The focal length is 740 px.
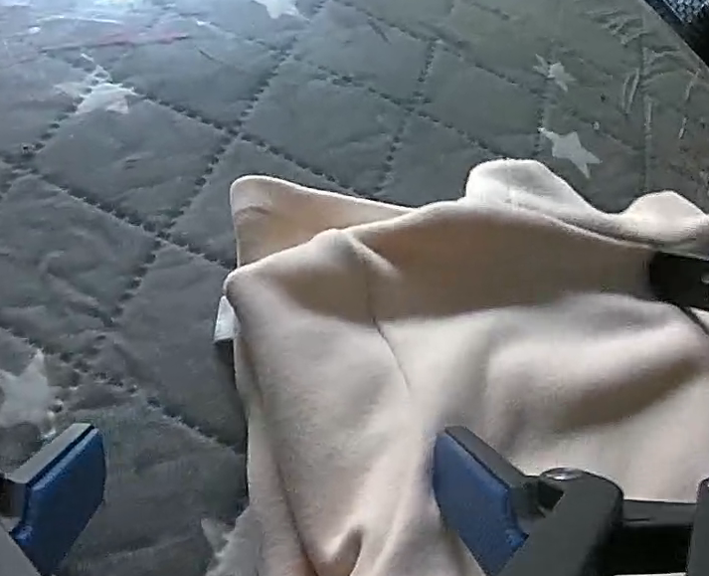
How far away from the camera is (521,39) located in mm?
351

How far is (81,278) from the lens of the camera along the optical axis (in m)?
0.209

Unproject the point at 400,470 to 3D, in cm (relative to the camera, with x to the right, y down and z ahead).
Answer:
(1.1, 4.2, 16.9)

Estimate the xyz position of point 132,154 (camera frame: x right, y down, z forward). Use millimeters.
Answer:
(-75, -45, 240)

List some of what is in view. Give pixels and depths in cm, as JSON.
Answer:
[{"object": "quilted grey cover", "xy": [29, 118], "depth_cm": 23.6}, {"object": "cream fleece garment", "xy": [516, 355], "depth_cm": 20.5}]

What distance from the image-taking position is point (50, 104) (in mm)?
242

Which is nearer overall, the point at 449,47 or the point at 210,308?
the point at 210,308

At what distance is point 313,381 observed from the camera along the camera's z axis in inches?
7.26

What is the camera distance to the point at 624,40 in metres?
0.386

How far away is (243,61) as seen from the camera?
0.282m

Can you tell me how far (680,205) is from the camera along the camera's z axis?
0.919ft

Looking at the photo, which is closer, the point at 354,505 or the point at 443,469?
the point at 443,469

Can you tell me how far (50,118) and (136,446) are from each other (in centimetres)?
12.4

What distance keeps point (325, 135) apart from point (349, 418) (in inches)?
4.96

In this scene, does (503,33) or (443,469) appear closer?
(443,469)

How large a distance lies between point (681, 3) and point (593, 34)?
1.129m

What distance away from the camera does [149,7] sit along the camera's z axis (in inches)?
11.33

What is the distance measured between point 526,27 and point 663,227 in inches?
6.30
